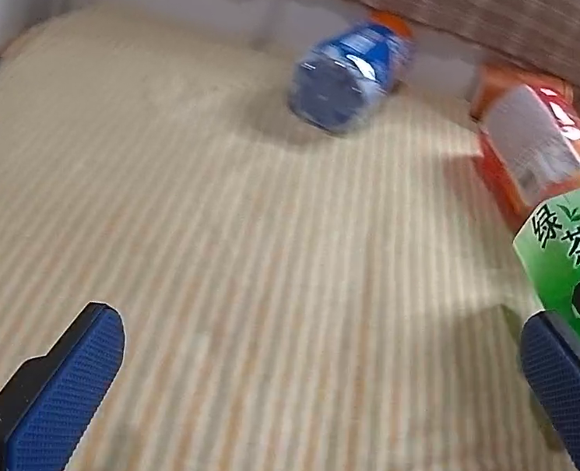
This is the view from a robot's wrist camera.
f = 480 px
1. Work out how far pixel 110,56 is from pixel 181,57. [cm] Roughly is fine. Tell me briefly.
The direct distance between pixel 110,56 and pixel 181,57 works out to 6 cm.
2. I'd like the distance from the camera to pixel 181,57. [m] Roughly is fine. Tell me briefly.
The depth of pixel 181,57 is 0.37 m.
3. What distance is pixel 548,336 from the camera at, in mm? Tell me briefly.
Pixel 548,336 has a depth from the camera of 93 mm.
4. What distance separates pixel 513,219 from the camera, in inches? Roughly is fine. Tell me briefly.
From the lens, pixel 513,219 is about 13 in away.
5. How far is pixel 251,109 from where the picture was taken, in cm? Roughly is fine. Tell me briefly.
From the lens, pixel 251,109 is about 35 cm away.
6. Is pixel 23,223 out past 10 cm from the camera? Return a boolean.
true
